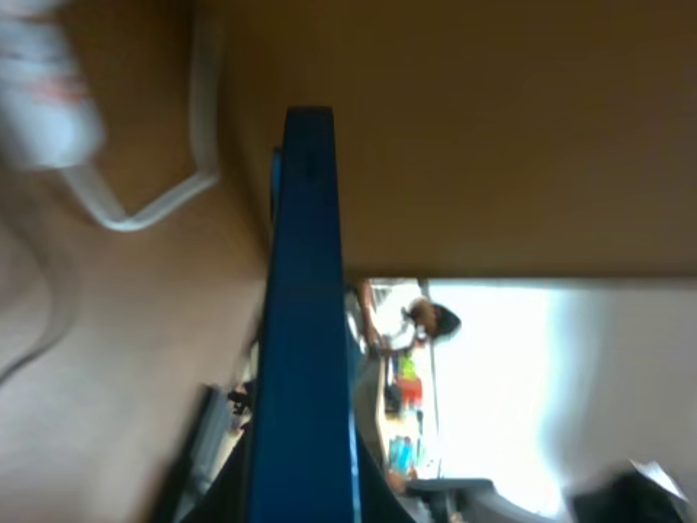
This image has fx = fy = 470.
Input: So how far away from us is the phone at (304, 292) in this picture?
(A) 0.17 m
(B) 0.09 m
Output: B
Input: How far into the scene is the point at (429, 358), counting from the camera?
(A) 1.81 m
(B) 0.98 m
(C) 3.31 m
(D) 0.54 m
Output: C
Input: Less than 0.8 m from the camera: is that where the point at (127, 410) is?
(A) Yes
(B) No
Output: A
